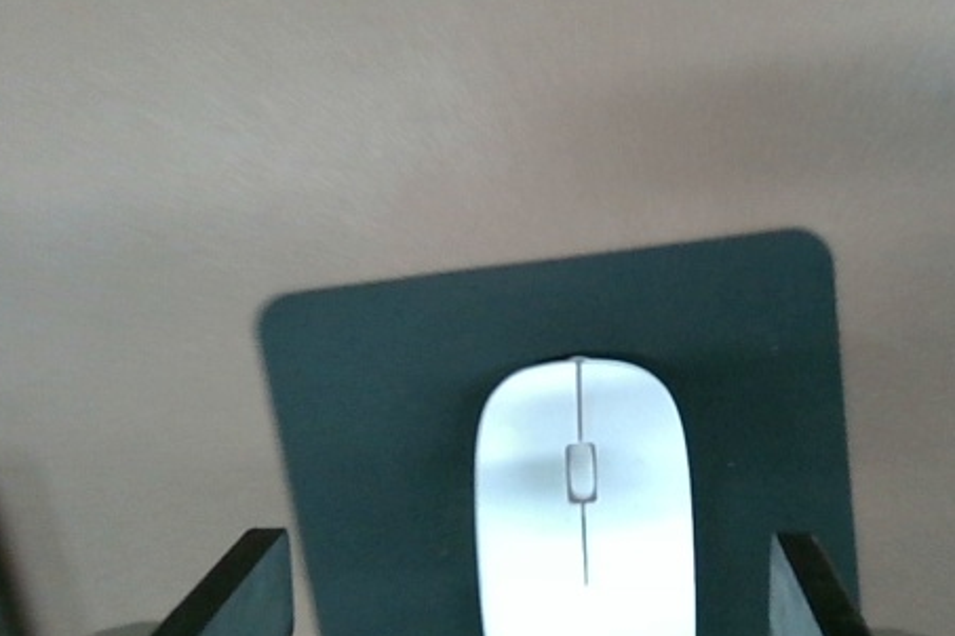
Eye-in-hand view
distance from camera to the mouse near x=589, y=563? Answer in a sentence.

The range from the camera to the mouse near x=589, y=563 is 8.5 inches.

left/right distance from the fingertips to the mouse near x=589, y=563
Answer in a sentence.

The TCP must translate sideways to align with the mouse near x=589, y=563, by 0.5 inches to the right.

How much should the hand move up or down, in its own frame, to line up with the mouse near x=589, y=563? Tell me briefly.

Shift 0.8 inches down.

